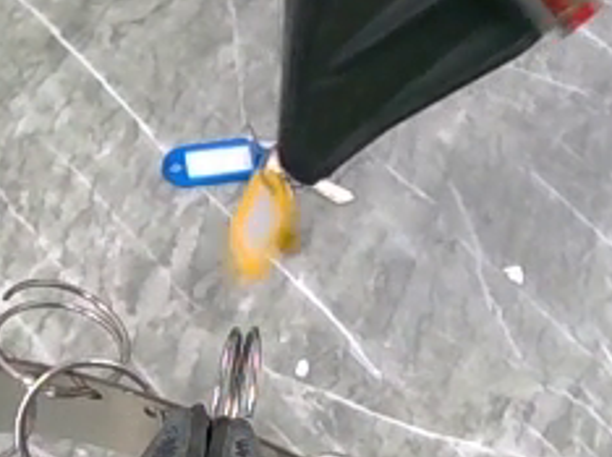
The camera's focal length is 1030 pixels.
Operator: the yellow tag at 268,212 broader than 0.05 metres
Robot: no
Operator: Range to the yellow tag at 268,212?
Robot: Approximately 45.9 centimetres.
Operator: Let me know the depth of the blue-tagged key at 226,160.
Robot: Roughly 47.6 centimetres from the viewpoint.
